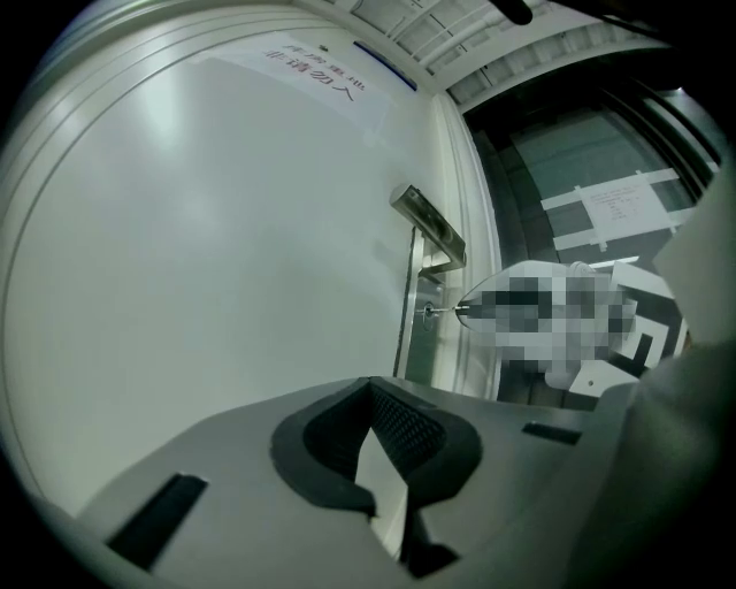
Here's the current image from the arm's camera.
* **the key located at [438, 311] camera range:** 9.1 inches.
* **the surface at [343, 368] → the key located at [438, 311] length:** 5.9 inches.
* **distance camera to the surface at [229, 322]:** 4.1 inches.
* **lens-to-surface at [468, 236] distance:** 11.3 inches.
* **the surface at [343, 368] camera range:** 6.0 inches.
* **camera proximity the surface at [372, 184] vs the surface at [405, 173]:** The surface at [372, 184].
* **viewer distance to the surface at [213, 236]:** 3.9 inches.
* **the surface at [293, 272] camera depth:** 5.4 inches.
